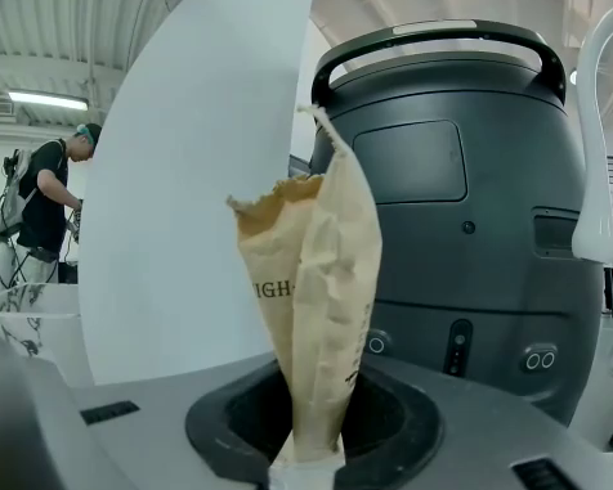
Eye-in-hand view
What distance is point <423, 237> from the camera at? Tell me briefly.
Point <423, 237> sits about 8.7 in away.
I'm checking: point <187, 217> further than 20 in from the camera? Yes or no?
no
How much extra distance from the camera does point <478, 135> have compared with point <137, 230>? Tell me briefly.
The gap is 1.3 in.
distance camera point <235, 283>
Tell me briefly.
About 9.3 in from the camera.
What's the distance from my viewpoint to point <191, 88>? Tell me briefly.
Point <191, 88> sits about 7.3 in away.
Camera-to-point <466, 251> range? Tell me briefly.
Looks like 7.6 in.
